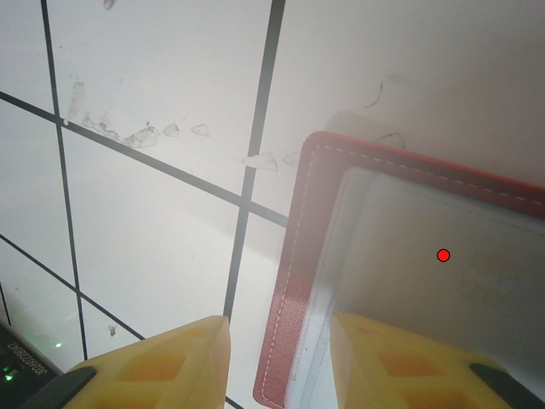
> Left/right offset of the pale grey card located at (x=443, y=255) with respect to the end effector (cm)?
3.7 cm right
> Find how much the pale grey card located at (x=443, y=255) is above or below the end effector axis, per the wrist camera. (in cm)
2.9 cm up
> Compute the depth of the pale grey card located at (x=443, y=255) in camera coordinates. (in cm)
7.6 cm
